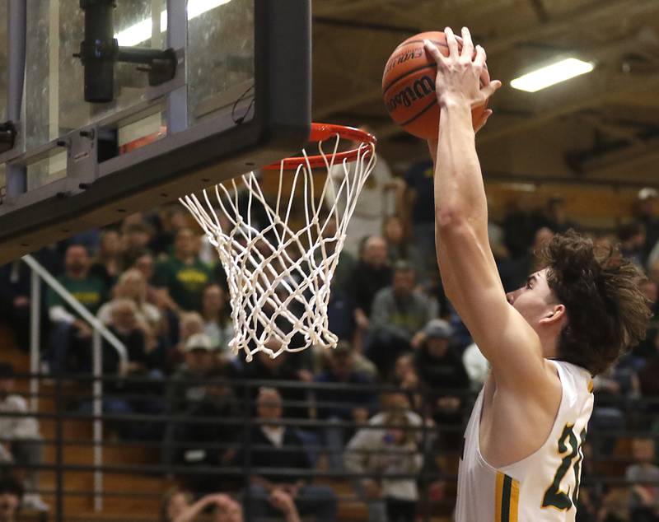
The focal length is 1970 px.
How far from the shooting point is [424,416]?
13.7 meters

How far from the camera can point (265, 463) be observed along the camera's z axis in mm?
13581

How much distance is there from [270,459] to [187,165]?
29.9 ft

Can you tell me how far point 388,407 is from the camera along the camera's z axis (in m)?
13.9

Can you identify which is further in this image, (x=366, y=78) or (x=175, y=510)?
(x=366, y=78)

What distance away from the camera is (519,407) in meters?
4.47

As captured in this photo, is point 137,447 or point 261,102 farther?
point 137,447

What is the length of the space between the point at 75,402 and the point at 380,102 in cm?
857

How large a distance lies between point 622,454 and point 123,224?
4793 mm

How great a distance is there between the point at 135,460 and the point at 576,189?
11151mm

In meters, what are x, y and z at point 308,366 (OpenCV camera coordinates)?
(-0.16, 0.83, 15.46)

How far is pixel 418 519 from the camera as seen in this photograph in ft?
48.5

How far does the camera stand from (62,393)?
14.0 meters

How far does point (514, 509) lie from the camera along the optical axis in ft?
14.6

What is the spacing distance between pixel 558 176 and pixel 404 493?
12.0 metres

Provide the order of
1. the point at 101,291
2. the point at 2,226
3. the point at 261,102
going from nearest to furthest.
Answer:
the point at 261,102 → the point at 2,226 → the point at 101,291

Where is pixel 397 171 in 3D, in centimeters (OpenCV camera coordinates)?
(78, -103, 2264)

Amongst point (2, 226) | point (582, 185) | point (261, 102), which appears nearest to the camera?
point (261, 102)

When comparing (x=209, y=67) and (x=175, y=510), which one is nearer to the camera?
(x=209, y=67)

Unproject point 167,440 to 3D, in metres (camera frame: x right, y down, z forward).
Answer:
(-1.10, 1.22, 13.38)

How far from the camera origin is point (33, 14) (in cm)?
553

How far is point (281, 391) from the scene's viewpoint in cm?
1534

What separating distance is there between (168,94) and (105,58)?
38 centimetres
